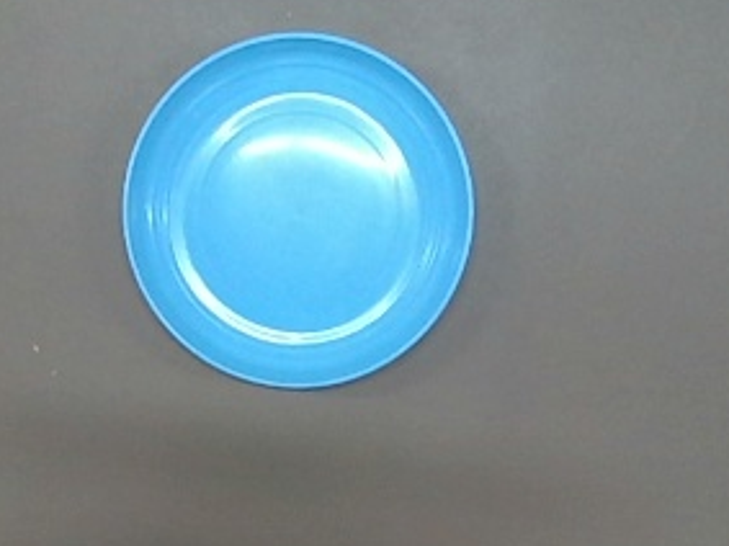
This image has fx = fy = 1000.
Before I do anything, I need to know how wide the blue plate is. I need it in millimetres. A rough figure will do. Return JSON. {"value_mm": 196}
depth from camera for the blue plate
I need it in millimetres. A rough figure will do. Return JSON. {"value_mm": 571}
